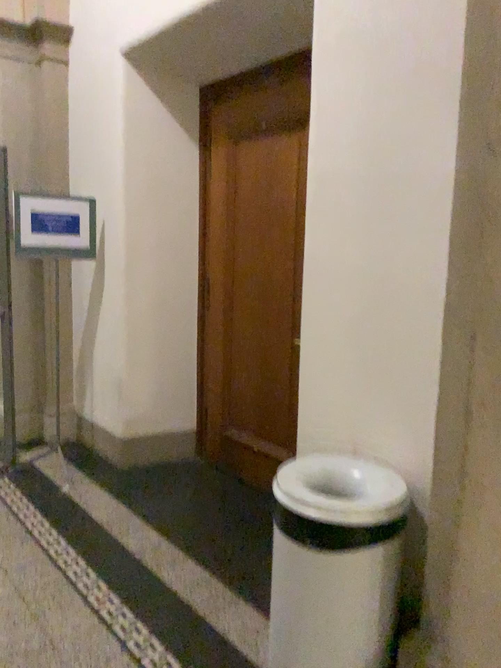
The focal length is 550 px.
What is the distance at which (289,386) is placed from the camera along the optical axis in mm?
3215

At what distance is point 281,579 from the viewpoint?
71.2 inches

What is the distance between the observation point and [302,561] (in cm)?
174

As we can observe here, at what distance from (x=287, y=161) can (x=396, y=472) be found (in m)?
1.87

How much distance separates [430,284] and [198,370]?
228 cm

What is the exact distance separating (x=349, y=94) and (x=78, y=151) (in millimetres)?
2428

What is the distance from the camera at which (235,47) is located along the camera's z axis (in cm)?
298

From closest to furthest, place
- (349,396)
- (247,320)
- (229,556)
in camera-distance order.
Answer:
(349,396) → (229,556) → (247,320)

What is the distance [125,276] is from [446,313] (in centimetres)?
243

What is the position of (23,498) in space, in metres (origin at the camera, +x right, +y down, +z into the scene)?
(-1.38, 1.05, 3.39)

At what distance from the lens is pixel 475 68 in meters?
1.49

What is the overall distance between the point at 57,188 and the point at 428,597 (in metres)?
3.59

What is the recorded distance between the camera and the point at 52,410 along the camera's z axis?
4.28m

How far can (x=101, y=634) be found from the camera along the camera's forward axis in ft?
7.18

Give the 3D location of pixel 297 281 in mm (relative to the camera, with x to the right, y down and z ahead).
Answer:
(271, -253, 3121)

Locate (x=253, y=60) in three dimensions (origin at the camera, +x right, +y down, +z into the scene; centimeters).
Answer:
(2, -148, 308)

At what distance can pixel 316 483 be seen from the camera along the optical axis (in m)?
2.03

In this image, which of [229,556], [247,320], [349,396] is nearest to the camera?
[349,396]

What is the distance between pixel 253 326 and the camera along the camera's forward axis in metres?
3.41

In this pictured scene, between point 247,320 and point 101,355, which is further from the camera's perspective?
point 101,355

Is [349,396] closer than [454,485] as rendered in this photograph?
No

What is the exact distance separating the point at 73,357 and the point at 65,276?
62 centimetres

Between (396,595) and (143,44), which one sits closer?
(396,595)
